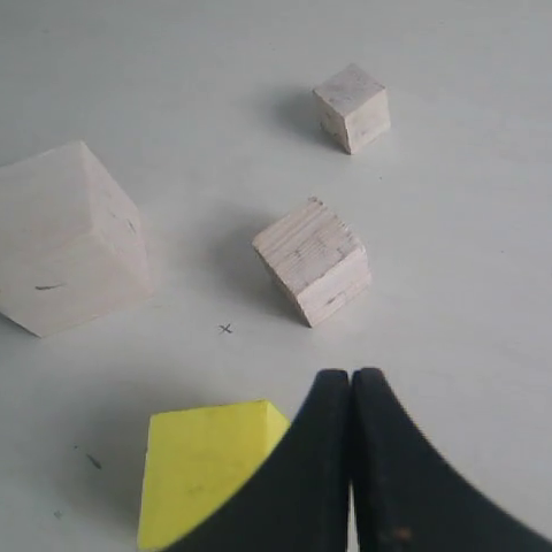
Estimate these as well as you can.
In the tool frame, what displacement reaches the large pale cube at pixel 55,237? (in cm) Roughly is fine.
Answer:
You'd move 16cm left, 3cm down and 21cm forward.
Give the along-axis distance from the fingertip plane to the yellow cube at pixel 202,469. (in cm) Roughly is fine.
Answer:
About 11cm, forward only.
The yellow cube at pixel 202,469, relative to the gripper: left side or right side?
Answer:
Left, judging by the image.
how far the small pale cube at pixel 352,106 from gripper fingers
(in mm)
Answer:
It measures 306mm.
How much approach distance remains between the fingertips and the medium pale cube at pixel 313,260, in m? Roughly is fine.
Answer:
Estimated 0.20m.
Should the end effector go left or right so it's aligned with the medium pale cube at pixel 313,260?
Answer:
My answer: left.
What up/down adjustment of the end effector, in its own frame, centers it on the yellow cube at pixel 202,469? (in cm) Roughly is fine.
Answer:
Go 11cm down.
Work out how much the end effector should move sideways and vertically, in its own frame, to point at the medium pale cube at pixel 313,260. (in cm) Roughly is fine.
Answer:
Move 2cm left and 4cm down.
